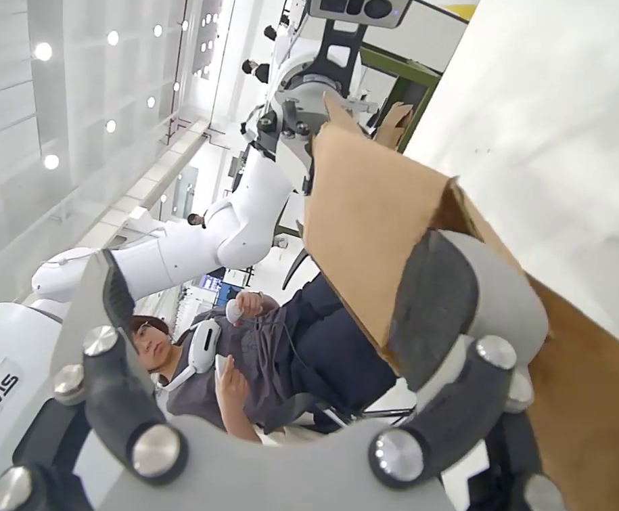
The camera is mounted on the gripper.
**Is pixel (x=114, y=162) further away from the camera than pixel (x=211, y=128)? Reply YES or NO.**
NO

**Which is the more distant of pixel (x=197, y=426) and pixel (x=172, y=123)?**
Looks like pixel (x=172, y=123).

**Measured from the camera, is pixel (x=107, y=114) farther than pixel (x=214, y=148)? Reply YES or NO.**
NO

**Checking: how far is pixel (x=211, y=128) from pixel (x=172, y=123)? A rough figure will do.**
Around 0.9m, point to point.

